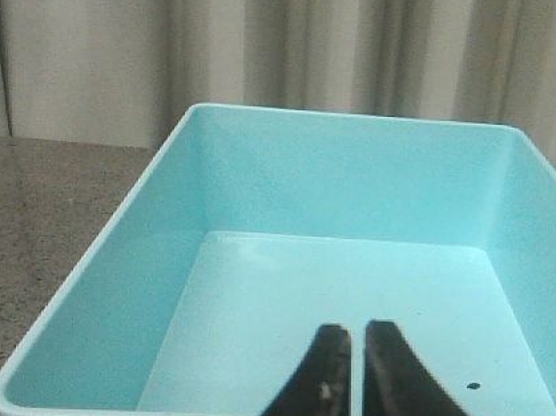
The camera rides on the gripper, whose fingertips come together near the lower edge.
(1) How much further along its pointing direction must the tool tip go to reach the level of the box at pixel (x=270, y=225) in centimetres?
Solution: around 37.3 centimeters
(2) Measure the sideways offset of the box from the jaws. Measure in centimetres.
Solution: 6.0 centimeters left
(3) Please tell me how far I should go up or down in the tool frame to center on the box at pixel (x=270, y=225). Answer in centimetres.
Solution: 11.2 centimeters down
